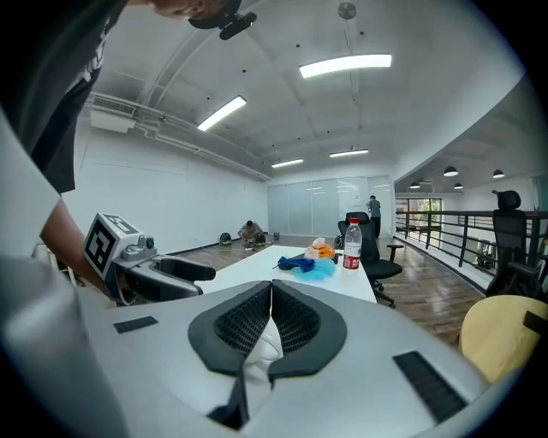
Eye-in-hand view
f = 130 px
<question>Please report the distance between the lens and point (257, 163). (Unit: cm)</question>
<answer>545.5</answer>
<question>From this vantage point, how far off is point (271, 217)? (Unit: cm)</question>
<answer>633.8</answer>
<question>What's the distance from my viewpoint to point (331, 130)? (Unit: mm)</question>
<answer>3651</answer>
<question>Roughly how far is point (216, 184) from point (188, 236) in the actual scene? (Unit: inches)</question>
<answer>75.1</answer>
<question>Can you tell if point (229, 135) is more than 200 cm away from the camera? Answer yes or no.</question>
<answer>Yes.</answer>
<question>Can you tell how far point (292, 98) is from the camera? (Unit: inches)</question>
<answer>97.3</answer>
